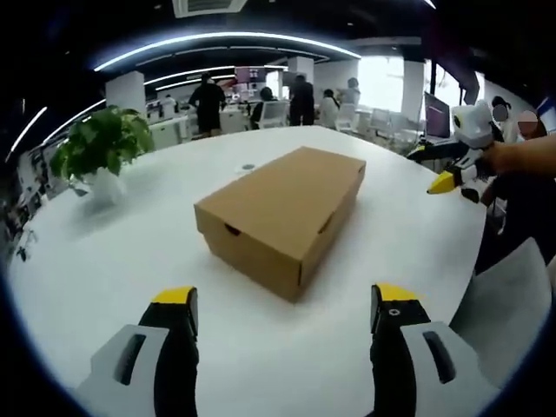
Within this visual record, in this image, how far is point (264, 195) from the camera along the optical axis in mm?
234

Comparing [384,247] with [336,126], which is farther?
[336,126]

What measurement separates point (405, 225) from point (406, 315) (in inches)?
12.44

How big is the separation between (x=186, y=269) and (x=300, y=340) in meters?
0.187

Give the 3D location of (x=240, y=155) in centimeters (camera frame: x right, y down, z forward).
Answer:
(-16.7, -19.3, 64.9)

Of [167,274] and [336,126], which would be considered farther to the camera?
[336,126]

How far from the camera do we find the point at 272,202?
0.719 feet

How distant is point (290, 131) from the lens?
100.9cm

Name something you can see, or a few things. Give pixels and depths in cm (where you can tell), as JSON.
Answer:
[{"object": "potted green plant", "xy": [102, 148]}, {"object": "closed brown cardboard shoe box", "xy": [285, 208], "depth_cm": 20.9}, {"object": "round white table", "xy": [122, 261]}]

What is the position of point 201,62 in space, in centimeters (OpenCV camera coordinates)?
(-278.7, -477.7, 420.4)

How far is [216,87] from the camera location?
7.154 ft

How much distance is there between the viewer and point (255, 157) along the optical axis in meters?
0.623

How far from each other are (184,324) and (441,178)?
316 mm

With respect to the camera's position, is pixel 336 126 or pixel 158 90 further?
pixel 158 90

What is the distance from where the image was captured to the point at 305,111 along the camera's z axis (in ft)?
9.297

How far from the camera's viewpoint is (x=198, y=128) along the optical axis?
96.40 inches

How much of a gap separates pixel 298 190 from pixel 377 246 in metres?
0.166

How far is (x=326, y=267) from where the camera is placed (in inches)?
9.74
